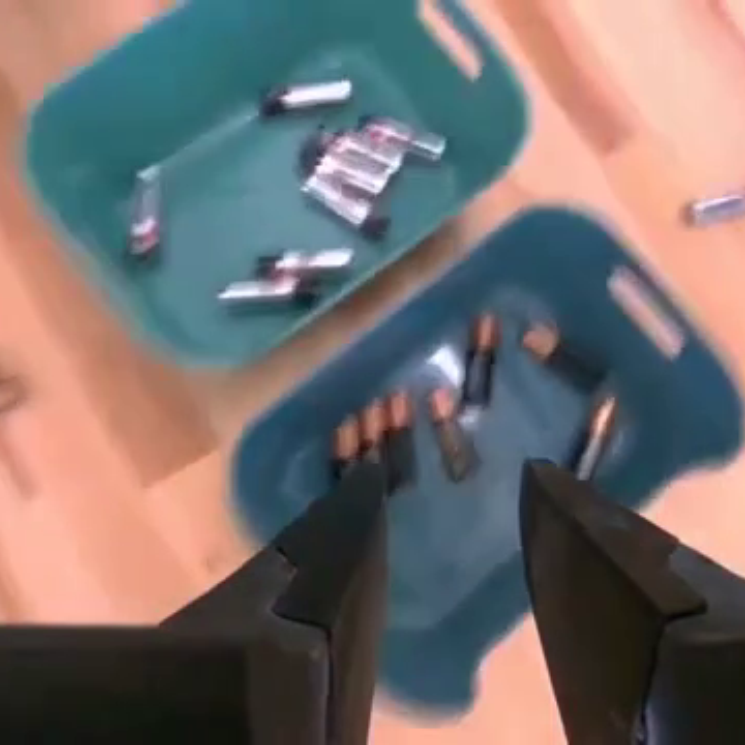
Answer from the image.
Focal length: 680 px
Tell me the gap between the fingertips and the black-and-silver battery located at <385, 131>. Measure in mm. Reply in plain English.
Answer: The gap is 297 mm.
